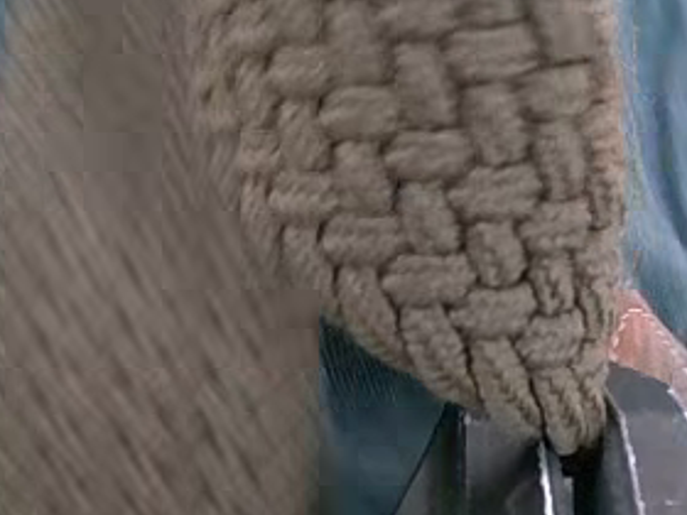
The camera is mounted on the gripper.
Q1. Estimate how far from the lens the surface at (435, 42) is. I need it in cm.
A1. I'd estimate 6.8 cm.

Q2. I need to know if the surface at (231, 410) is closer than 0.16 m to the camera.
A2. Yes.

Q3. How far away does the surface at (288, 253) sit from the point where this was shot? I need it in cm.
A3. 7.3 cm.

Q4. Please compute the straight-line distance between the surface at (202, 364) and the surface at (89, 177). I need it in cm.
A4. It comes to 2.2 cm.

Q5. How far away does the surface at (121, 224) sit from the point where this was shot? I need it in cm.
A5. The depth is 9.8 cm.

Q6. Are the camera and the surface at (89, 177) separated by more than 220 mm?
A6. No.

